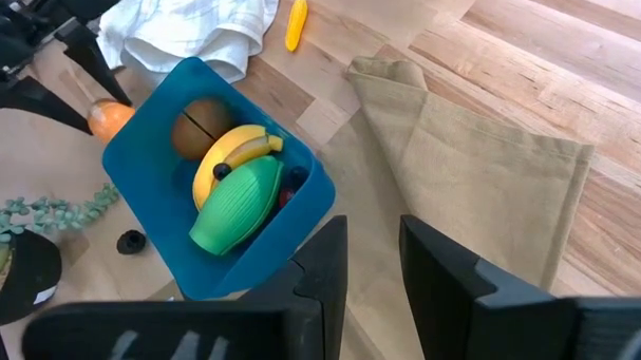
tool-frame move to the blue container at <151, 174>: left: 0.196 m, down: 0.062 m, forward: 0.207 m
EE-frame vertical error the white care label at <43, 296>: down: 0.179 m
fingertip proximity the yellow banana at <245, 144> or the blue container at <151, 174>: the yellow banana
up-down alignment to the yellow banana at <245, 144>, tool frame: down: 0.026 m
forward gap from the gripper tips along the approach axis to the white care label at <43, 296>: 0.175 m
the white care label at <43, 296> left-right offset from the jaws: left: 0.309 m
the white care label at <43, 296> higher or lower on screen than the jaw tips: lower
